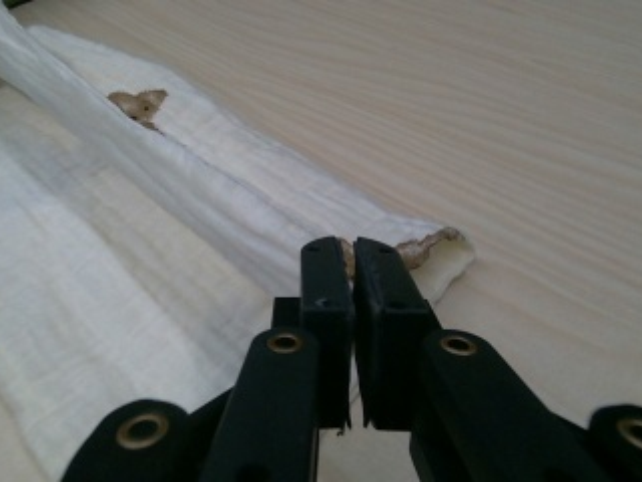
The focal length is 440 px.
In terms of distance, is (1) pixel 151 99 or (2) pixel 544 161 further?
(1) pixel 151 99

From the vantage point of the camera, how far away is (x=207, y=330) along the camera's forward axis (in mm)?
167

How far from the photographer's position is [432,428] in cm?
6.8

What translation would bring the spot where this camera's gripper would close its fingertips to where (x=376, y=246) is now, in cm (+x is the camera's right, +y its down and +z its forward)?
(0.8, -0.5, -1.3)

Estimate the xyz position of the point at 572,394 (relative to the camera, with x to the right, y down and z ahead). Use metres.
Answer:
(0.086, 0.052, 0.152)

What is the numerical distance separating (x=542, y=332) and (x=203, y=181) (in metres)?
0.146

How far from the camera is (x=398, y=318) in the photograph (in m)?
0.073

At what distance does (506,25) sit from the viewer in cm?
31.5

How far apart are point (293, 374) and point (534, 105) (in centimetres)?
25.1

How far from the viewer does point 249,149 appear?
0.231m

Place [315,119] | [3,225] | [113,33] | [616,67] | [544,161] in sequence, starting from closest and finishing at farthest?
[3,225]
[544,161]
[315,119]
[616,67]
[113,33]

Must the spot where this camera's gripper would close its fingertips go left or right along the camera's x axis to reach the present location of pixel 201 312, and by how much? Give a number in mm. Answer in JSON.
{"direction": "left", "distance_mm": 52}

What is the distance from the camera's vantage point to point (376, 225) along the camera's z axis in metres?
0.198

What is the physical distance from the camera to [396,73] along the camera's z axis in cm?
27.8

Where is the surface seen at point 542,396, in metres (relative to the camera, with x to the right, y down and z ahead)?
(0.076, 0.053, 0.152)

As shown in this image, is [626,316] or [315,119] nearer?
[626,316]

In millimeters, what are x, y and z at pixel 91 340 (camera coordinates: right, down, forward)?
(-89, 39, 165)

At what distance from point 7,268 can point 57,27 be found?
0.243m

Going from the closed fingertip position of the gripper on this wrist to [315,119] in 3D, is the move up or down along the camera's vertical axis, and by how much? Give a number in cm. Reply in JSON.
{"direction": "up", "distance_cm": 7.6}

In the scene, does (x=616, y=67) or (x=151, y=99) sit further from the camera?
(x=616, y=67)

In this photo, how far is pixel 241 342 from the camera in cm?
16.4

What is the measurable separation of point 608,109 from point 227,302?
236 mm

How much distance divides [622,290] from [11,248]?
0.868 feet

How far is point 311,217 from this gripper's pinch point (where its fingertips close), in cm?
9.1

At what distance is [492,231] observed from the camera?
19.7 cm

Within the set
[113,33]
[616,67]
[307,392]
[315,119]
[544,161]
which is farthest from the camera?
[113,33]

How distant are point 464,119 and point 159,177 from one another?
167 mm
